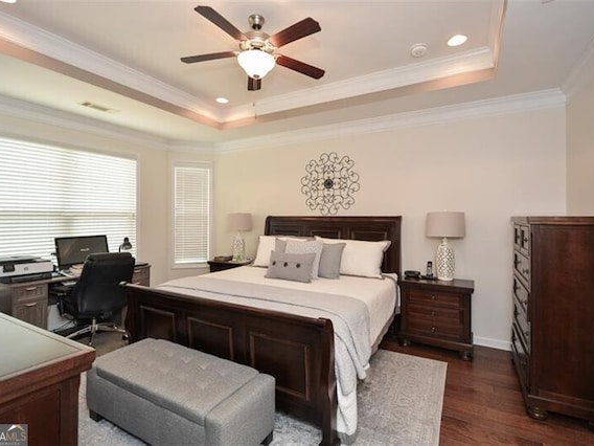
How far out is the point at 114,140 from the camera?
4551 millimetres

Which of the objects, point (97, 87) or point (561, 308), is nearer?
point (561, 308)

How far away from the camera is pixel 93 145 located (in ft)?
14.1

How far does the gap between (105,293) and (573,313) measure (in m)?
4.21

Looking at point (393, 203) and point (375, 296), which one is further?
point (393, 203)

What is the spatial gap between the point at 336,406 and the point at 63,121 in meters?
4.45

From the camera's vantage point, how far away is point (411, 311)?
138 inches

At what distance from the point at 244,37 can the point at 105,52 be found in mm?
1665

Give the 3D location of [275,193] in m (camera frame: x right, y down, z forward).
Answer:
(-0.34, -0.47, 4.98)

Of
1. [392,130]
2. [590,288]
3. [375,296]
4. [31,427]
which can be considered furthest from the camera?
[392,130]

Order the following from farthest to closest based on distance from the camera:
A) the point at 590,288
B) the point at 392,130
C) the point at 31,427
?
the point at 392,130, the point at 590,288, the point at 31,427

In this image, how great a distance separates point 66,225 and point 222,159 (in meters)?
2.49

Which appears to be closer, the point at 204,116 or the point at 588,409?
the point at 588,409

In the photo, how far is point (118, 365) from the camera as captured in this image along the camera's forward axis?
2071 mm

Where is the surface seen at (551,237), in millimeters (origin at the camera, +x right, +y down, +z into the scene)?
(1806, 100, 2230)

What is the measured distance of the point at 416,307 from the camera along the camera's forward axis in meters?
3.49

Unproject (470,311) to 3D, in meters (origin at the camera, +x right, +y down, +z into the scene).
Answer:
(1.78, 0.91, 3.24)

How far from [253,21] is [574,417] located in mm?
3643

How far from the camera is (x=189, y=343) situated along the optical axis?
8.39 feet

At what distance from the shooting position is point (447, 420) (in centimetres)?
227

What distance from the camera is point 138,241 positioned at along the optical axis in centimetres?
490

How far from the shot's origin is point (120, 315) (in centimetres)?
427

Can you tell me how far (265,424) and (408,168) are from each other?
3.24m
